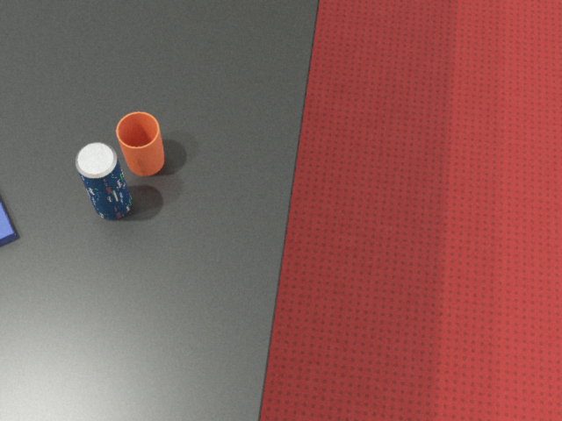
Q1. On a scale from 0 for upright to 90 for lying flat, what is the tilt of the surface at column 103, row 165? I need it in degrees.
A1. 89 degrees

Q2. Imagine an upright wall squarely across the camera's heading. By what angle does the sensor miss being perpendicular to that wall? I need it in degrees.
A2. 25 degrees

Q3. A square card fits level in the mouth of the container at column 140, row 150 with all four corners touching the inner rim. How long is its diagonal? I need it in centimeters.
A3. 5.4 cm

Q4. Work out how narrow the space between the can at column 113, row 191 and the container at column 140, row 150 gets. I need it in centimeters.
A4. 2.8 cm

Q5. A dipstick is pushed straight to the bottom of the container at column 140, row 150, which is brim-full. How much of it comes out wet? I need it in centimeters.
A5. 7.8 cm

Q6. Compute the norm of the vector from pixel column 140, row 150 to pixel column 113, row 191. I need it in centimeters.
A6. 7.1 cm

